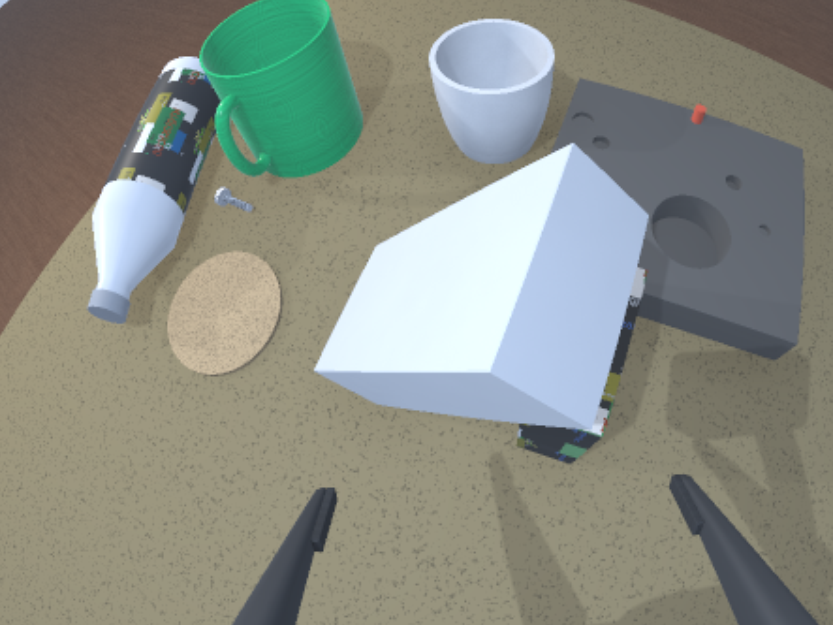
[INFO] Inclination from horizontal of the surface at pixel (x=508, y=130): 84 deg
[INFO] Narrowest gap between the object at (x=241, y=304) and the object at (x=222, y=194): 3.3 cm
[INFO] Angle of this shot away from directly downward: 25 deg
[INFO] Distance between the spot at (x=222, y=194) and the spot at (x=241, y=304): 9.6 cm
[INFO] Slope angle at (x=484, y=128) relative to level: 85 deg
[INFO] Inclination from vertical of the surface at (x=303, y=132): 1 deg
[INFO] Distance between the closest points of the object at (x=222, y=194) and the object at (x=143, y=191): 2.0 cm
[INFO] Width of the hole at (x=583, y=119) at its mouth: 1.5 cm
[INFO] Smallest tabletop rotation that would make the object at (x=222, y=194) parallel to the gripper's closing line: 27 deg
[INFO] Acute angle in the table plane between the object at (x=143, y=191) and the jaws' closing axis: 87 deg
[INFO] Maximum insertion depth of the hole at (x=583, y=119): 0.4 cm
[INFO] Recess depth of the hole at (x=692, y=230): 2.6 cm
